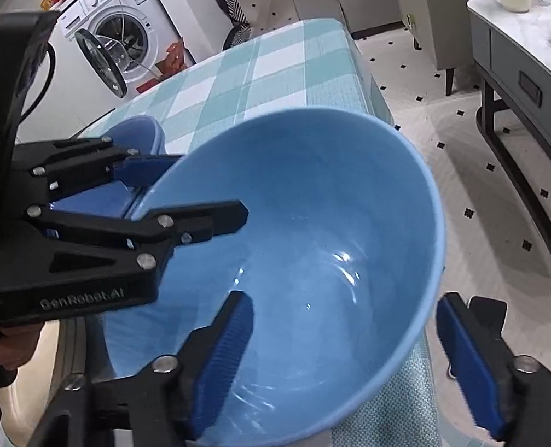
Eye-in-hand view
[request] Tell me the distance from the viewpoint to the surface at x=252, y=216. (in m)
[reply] 0.212
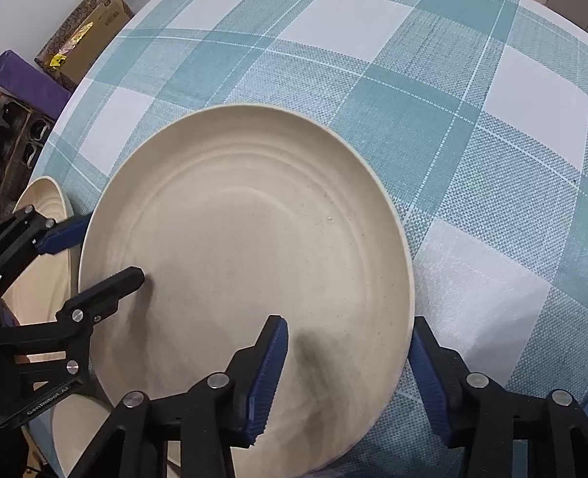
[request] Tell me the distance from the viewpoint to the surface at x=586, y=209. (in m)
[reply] 0.109
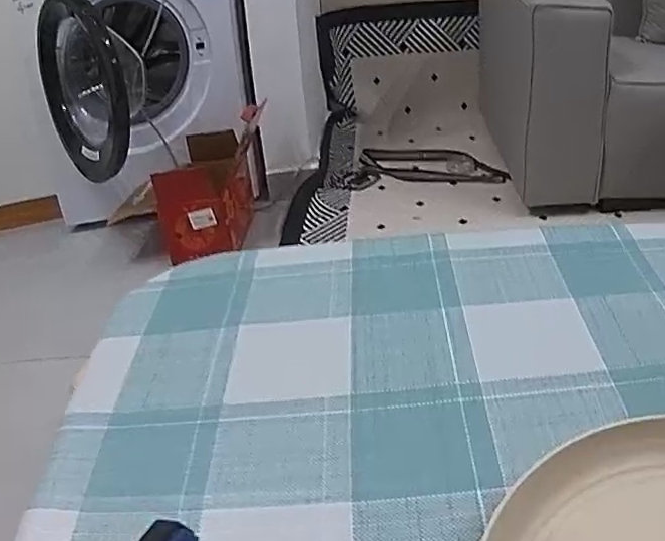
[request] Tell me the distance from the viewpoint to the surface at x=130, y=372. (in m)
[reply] 0.394
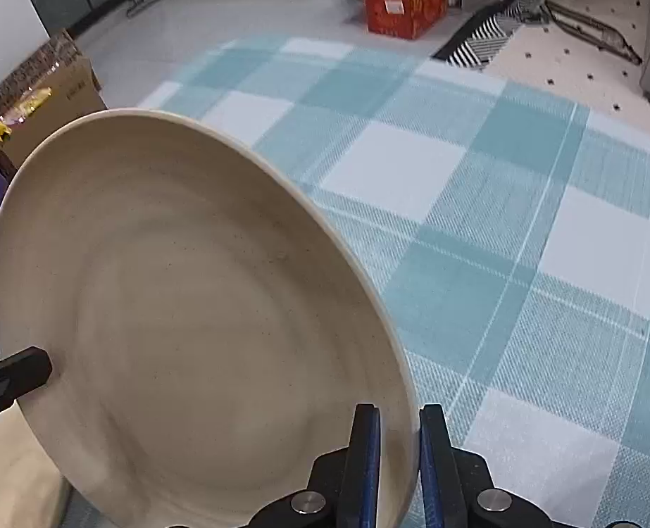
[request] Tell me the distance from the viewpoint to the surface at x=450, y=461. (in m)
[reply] 0.087
